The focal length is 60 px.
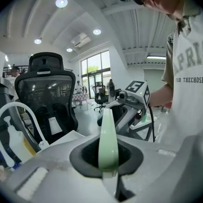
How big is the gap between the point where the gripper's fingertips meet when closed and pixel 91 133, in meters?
1.337

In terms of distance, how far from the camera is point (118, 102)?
8.23 inches

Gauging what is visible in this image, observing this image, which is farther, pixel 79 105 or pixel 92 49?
pixel 92 49

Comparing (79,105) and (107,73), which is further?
(107,73)

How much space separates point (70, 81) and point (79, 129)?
1.307 m

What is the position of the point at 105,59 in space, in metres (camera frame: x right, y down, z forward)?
(0.370, -3.528, 4.474)

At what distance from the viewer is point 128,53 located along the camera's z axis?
207.9 cm

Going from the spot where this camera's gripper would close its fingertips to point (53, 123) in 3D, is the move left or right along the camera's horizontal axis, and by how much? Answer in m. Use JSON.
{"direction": "left", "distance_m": 0.412}

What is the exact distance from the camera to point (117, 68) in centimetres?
394.3

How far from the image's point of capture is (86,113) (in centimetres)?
235.1

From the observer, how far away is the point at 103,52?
4.465 m

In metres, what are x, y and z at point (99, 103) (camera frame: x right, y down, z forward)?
(-0.083, 0.069, 2.279)

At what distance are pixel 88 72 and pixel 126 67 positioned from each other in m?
3.502

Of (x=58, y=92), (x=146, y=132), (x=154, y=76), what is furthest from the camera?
(x=154, y=76)

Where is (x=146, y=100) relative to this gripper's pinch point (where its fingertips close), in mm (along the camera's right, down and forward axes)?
(124, -59, 46)

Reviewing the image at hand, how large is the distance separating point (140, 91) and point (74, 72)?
276.22 inches

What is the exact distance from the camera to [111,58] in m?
3.961

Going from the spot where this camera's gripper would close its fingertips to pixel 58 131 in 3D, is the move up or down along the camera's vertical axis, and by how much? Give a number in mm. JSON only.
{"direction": "down", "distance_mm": 202}

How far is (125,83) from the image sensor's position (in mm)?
3890

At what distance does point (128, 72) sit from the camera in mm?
3719

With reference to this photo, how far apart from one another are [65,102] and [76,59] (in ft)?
21.940

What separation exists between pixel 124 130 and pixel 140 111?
0.249ft

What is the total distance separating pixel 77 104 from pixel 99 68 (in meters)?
3.560

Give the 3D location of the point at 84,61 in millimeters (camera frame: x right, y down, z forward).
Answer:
(-1747, -4172, 5461)

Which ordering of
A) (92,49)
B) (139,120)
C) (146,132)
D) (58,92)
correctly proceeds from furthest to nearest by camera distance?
1. (92,49)
2. (146,132)
3. (58,92)
4. (139,120)

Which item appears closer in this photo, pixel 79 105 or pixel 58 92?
pixel 58 92

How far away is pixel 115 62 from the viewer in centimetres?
390.1
